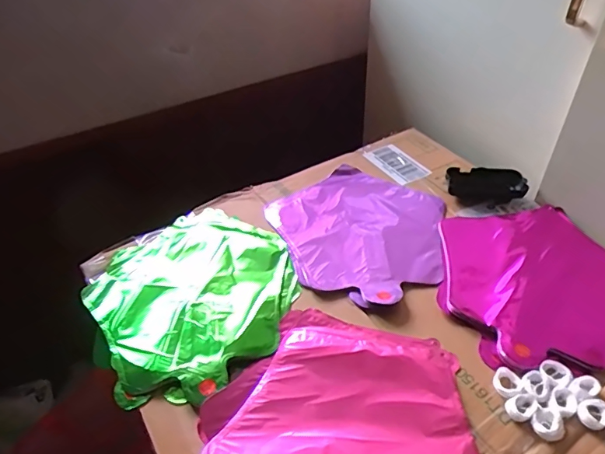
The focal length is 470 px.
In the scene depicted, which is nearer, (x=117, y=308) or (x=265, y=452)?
(x=265, y=452)

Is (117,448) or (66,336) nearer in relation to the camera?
(117,448)

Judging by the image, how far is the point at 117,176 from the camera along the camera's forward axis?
40.04 inches

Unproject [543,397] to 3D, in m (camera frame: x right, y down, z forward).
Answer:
(0.229, 0.162, 0.442)

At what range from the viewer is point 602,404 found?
1.416 ft

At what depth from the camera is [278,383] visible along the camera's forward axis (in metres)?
0.468

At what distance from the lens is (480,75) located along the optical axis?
3.654 ft

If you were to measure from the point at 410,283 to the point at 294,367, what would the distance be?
0.174 metres

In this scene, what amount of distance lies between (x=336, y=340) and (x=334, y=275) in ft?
0.294

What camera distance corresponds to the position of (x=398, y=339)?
19.80 inches

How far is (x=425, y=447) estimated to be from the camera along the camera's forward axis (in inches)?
16.24

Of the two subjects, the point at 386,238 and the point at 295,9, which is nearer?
the point at 386,238

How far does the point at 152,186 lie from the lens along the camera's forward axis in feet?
3.468

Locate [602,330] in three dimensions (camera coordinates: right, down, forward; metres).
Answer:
(0.323, 0.111, 0.501)

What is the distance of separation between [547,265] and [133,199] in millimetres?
841

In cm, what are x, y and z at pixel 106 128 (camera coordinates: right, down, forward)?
(-42.7, -21.4, 101.2)

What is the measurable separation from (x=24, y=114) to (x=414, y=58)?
0.819 metres

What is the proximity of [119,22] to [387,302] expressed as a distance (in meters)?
0.647

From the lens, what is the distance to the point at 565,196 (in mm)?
642

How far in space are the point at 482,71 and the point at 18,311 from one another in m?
1.230

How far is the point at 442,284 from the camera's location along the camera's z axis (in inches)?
21.86

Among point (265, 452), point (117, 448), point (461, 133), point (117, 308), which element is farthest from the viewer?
point (461, 133)

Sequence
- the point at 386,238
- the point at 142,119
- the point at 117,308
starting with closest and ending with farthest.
the point at 117,308
the point at 386,238
the point at 142,119
